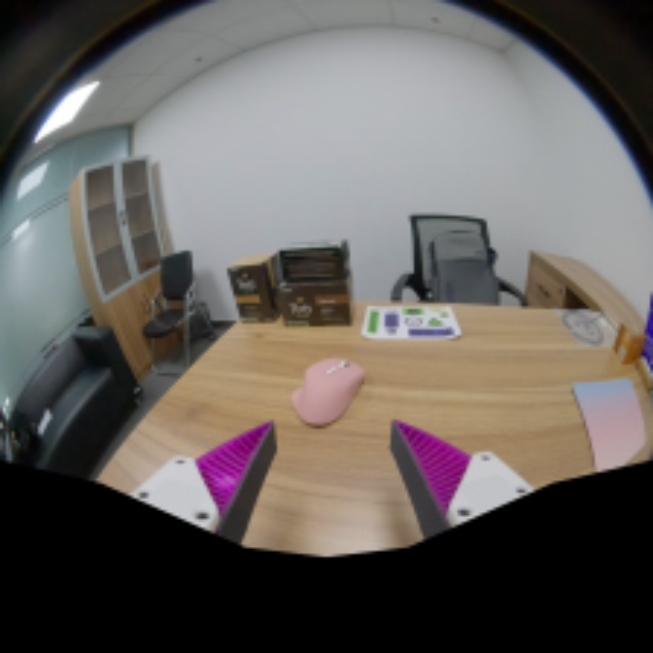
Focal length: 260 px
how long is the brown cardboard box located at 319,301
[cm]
15.6
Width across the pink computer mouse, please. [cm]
6.8
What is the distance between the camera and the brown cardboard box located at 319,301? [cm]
52.0
